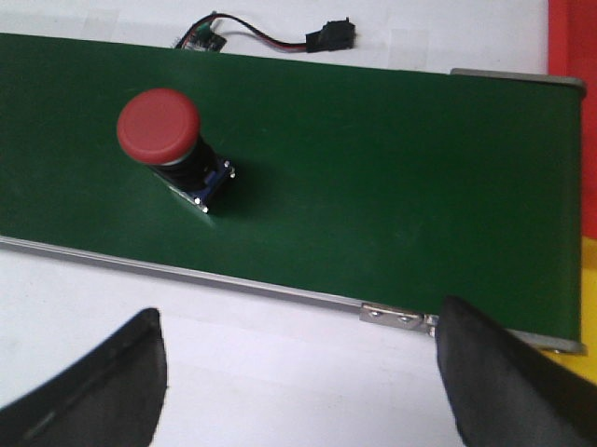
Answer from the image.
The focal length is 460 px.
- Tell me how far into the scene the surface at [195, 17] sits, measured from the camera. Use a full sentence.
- The camera sees the surface at [195, 17] at a depth of 405 millimetres.
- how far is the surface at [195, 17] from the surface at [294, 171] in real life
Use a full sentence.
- Taking depth into account, the surface at [294, 171] and the surface at [195, 17] are 214 millimetres apart.
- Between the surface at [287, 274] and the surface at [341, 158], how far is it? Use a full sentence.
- The surface at [287, 274] lies at a distance from the surface at [341, 158] of about 76 millimetres.
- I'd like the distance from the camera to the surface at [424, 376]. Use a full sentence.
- Judging by eye, the surface at [424, 376] is 296 millimetres from the camera.
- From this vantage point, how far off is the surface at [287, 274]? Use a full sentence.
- The surface at [287, 274] lies at roughly 256 millimetres from the camera.
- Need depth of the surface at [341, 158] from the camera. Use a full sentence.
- Seen from the camera, the surface at [341, 158] lies at a depth of 274 millimetres.
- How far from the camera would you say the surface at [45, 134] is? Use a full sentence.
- The camera is separated from the surface at [45, 134] by 302 millimetres.
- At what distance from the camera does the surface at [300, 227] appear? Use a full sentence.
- The depth of the surface at [300, 227] is 264 millimetres.
